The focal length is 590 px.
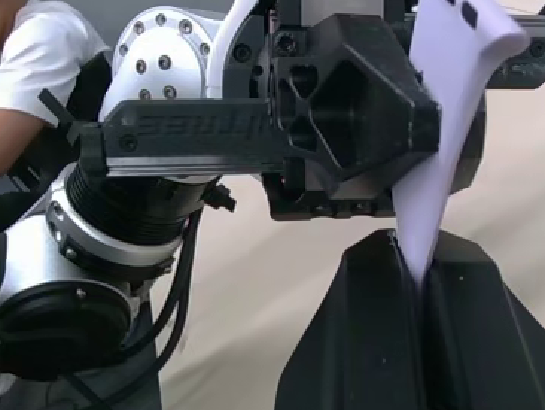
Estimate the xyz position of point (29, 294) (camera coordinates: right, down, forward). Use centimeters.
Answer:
(-11.1, 4.1, 28.4)

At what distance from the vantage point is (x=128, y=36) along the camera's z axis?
0.25m

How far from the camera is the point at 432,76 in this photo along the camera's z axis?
74 mm

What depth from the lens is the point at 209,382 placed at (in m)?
0.35

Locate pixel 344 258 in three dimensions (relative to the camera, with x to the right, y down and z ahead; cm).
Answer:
(1.0, 0.7, 7.7)

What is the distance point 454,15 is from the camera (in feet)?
0.22

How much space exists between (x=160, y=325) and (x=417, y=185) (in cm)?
28.8

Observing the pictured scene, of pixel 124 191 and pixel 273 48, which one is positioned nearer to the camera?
pixel 273 48

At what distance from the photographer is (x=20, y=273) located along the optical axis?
0.29 m

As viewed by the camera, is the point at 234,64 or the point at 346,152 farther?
the point at 234,64

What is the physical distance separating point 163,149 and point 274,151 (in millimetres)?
27

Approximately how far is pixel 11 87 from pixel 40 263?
850mm

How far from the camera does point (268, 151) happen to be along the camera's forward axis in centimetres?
14.6

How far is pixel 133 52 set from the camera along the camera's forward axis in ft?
0.80

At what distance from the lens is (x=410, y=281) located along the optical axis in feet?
0.24

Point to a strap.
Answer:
(451,84)

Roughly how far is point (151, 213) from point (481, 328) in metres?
0.23

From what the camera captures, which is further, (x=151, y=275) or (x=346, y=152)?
(x=151, y=275)
